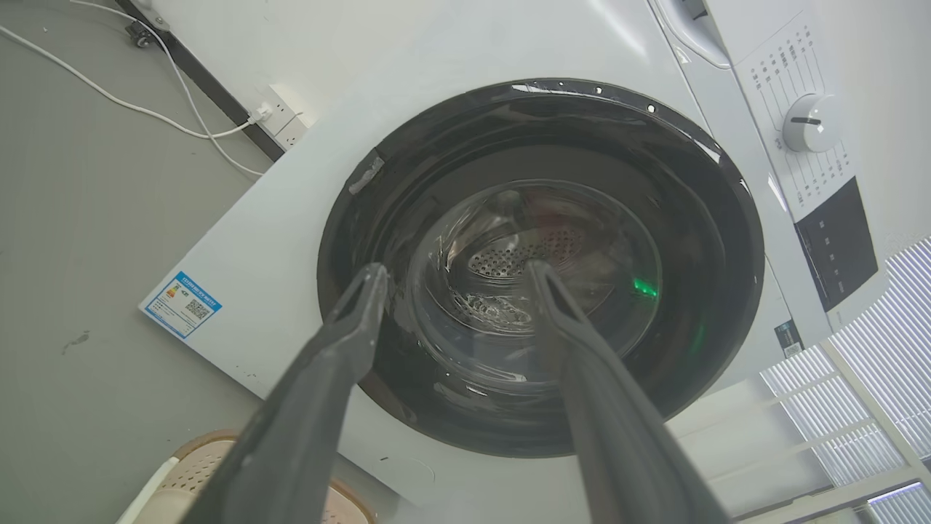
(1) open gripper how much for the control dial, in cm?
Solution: 5.4cm
